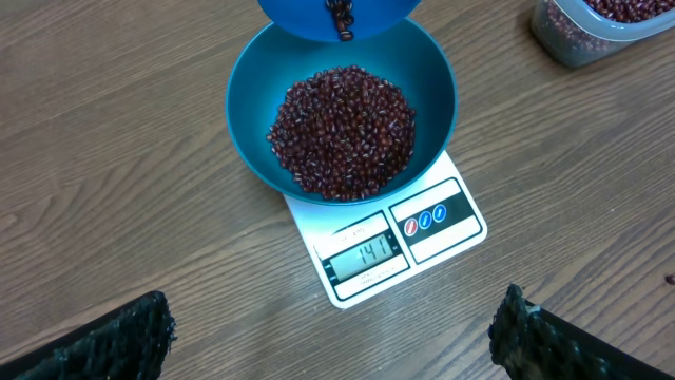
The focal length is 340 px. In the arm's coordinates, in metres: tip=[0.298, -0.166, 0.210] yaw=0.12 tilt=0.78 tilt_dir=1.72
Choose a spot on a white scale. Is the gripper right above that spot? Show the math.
White scale: at (375, 242)
Spot straight below the gripper: (343, 308)
Gap right in the image ≈ 0.029 m
Gap up in the image ≈ 0.055 m
Image right, in the arm's axes = (cos(yaw), sin(yaw)) = (cos(0.12), sin(0.12)) = (0.993, 0.120)
Image up, in the arm's axes = (-sin(yaw), cos(yaw)) = (-0.120, 0.993)
Move = gap right · image right + gap up · image up = 0.029 · (0.993, 0.120) + 0.055 · (-0.120, 0.993) = (0.022, 0.058) m
New position = tip + move = (0.298, -0.166) + (0.022, 0.058) = (0.320, -0.108) m
Distance to move = √(0.022² + 0.058²) = 0.062 m
Lined up (within 0.02 m)? 0.062 ≥ 0.02, so no
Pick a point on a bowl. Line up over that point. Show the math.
Bowl: at (402, 56)
Spot straight below the gripper: (343, 308)
Gap right in the image ≈ 0.051 m
Gap up in the image ≈ 0.202 m
Image right, in the arm's axes = (cos(yaw), sin(yaw)) = (cos(0.12), sin(0.12)) = (0.993, 0.120)
Image up, in the arm's axes = (-sin(yaw), cos(yaw)) = (-0.120, 0.993)
Move = gap right · image right + gap up · image up = 0.051 · (0.993, 0.120) + 0.202 · (-0.120, 0.993) = (0.026, 0.207) m
New position = tip + move = (0.298, -0.166) + (0.026, 0.207) = (0.324, 0.041) m
Distance to move = √(0.026² + 0.207²) = 0.209 m
Lined up before moving (within 0.02 m)? 0.209 ≥ 0.02, so no
